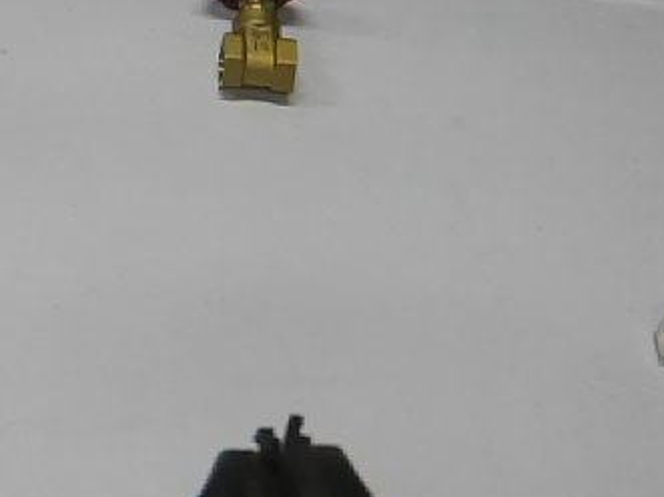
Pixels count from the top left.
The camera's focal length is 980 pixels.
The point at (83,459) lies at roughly 33 cm from the camera.
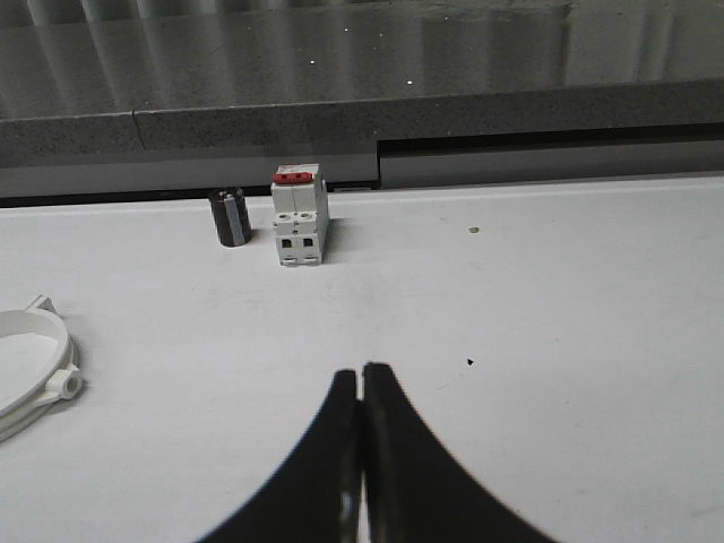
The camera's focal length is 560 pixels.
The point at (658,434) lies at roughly 29 cm from the camera.
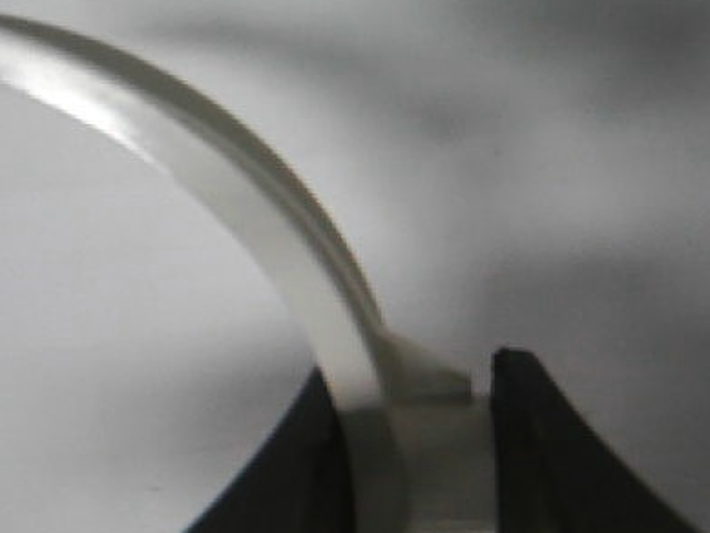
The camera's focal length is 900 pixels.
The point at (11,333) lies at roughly 18 cm from the camera.
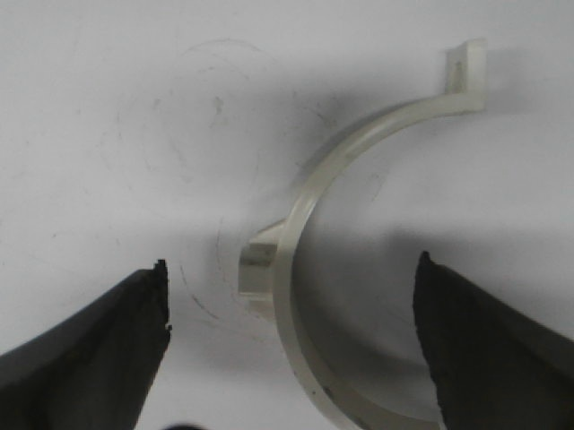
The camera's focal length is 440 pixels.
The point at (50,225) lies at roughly 16 cm from the camera.
